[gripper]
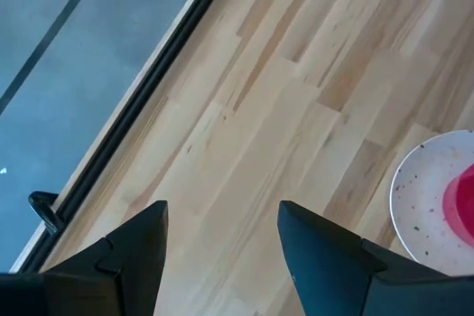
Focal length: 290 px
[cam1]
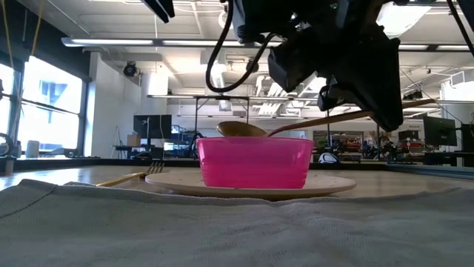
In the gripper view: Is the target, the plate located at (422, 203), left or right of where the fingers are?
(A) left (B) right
B
